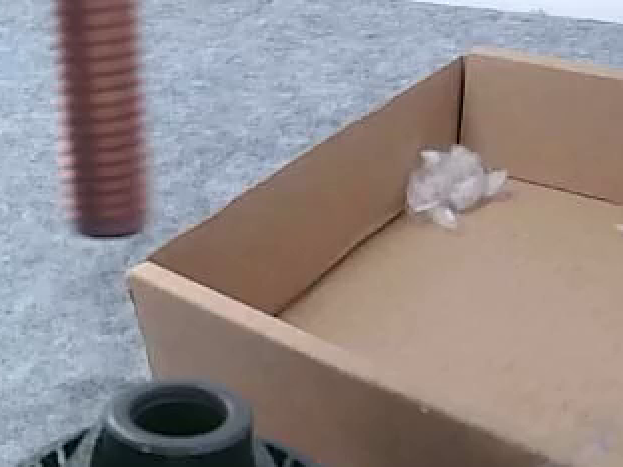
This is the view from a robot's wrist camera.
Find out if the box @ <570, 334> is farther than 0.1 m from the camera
Yes
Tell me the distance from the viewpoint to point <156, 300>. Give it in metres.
The camera is 0.190 m from point <156, 300>.
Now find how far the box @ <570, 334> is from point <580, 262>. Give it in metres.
About 0.031 m apart.
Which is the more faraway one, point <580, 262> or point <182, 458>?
Point <580, 262>, I'd say.
